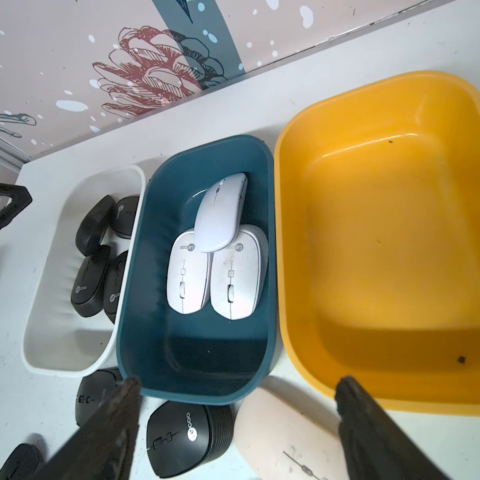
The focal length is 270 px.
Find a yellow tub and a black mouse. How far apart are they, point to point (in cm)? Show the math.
Yellow tub: pixel (426, 304), depth ≈ 22.7 cm
Black mouse: pixel (189, 437), depth ≈ 24.1 cm
Gap across the image ≈ 23.3 cm
Depth gap = 24.1 - 22.7 = 1.4 cm
Total distance = √(gap across the image² + depth gap²) = √(23.3² + 1.4²) = 23.3 cm
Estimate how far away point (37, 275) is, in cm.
48.3
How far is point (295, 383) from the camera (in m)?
0.248
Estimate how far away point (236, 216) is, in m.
0.283
